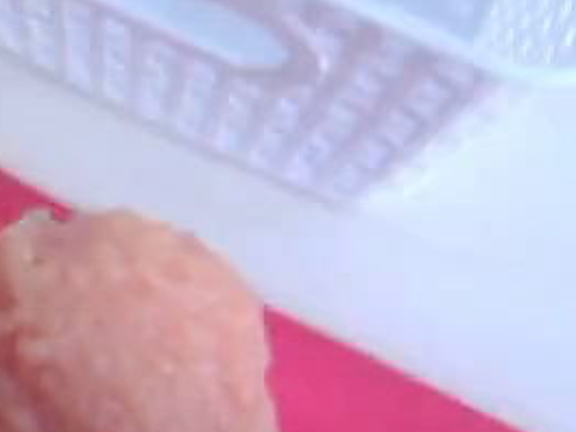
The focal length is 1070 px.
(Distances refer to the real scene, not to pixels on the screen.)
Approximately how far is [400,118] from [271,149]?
0.138 ft

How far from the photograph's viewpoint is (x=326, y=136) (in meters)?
0.199

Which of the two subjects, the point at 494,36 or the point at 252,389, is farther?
the point at 494,36

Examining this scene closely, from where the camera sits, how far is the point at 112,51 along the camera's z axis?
0.206 meters

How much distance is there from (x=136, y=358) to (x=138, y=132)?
0.147 meters

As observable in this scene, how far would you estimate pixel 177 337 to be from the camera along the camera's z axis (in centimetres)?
9.9

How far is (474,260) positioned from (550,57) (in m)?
0.073

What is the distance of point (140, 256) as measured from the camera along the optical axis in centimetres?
10.3

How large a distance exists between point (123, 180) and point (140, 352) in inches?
5.61

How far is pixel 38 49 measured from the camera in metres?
0.222

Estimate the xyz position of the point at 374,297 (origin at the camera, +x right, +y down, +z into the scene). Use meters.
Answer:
(0.019, 0.018, 0.240)

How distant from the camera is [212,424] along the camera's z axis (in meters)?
0.097

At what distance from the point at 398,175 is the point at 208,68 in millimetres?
41

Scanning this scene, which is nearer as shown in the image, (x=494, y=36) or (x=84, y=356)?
(x=84, y=356)

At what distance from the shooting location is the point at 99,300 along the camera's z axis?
0.322 ft

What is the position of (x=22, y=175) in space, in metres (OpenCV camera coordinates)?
(-0.058, -0.009, 0.231)

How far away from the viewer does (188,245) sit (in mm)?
108

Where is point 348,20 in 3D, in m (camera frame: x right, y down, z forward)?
(0.008, -0.027, 0.156)

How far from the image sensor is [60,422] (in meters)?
0.094
